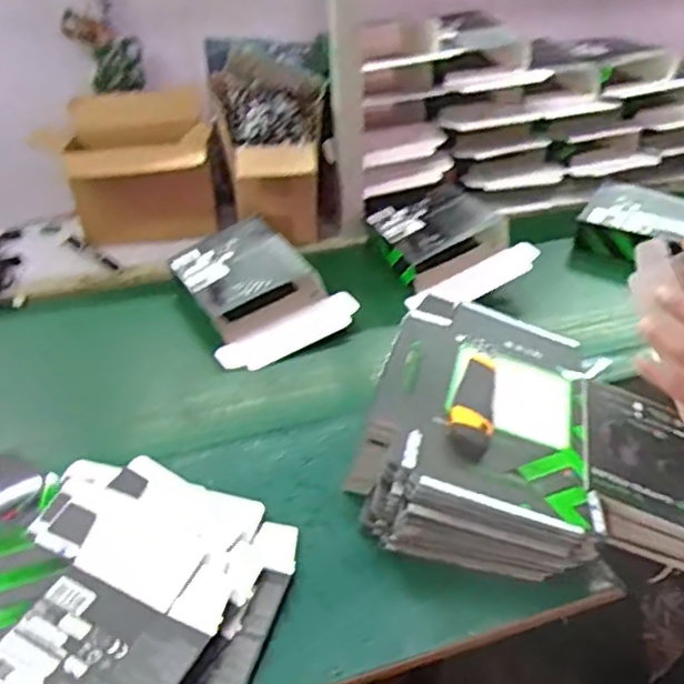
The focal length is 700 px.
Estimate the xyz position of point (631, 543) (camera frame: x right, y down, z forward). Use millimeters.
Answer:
(269, 188, 651)

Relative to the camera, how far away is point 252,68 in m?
1.150

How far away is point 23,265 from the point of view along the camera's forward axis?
1096 mm

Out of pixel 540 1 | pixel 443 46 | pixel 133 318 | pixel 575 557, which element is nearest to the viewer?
pixel 575 557

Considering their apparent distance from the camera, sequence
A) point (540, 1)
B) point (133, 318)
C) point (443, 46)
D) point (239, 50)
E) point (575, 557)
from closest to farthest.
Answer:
1. point (575, 557)
2. point (133, 318)
3. point (239, 50)
4. point (443, 46)
5. point (540, 1)

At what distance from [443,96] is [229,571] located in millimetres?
907

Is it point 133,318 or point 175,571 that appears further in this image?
point 133,318

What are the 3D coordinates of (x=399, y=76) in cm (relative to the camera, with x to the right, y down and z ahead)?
(9.6, -44.6, 117.3)

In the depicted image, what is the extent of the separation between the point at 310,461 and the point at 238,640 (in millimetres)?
231

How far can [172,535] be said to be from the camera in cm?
64.5

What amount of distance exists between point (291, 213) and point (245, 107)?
210 mm

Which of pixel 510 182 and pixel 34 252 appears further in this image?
pixel 510 182

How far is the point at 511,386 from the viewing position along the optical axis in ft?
2.396

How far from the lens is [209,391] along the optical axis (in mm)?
901

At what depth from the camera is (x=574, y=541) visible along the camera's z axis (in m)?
0.603

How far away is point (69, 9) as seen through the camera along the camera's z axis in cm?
99.9

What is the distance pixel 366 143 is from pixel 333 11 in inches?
8.27

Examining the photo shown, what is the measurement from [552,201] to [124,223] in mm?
777

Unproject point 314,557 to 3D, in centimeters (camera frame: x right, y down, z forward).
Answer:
(-2.6, 20.6, 66.6)

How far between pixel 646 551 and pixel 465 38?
956mm

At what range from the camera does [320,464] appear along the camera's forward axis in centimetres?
76.7

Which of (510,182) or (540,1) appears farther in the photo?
(540,1)

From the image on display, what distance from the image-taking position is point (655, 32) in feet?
5.511
